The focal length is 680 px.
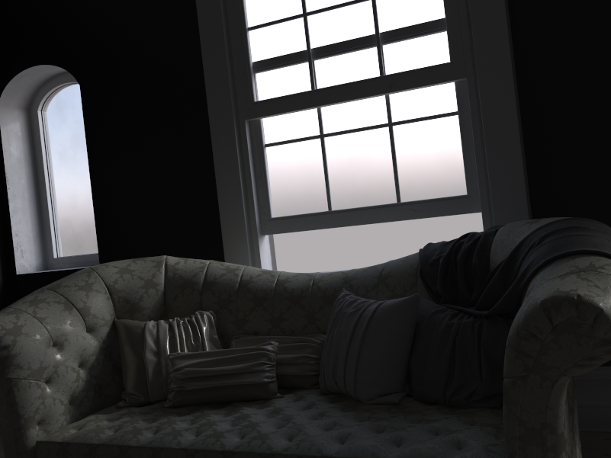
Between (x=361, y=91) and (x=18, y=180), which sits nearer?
(x=361, y=91)

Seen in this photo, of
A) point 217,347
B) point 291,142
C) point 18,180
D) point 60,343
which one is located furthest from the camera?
point 18,180

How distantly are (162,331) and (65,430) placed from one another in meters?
0.65

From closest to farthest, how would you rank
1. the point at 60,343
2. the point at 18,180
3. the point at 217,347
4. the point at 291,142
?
the point at 60,343 < the point at 217,347 < the point at 291,142 < the point at 18,180

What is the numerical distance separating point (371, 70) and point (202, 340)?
5.78 feet

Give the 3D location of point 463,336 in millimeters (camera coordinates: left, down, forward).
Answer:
(-627, 427, 2690)

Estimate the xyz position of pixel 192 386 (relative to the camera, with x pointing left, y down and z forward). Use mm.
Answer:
(508, 711, 3051)

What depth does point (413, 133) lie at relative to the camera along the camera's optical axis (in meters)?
3.80

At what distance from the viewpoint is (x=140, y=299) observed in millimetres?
3581

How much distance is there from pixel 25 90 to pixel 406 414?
416 cm

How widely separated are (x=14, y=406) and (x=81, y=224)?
2.57 m

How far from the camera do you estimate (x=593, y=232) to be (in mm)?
2414

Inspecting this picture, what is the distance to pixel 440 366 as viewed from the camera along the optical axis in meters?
2.69

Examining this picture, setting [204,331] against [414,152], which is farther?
[414,152]

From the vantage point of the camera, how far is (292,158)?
4125mm

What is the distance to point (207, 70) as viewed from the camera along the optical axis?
422 cm

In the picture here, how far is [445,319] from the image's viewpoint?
9.13ft

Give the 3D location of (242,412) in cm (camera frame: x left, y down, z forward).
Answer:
(27, 78, 288)

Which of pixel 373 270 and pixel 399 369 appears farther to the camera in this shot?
pixel 373 270

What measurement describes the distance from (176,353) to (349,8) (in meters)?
2.15

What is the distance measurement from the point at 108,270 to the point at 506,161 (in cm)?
217

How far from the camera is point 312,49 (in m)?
3.97

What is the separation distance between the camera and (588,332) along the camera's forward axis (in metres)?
1.93
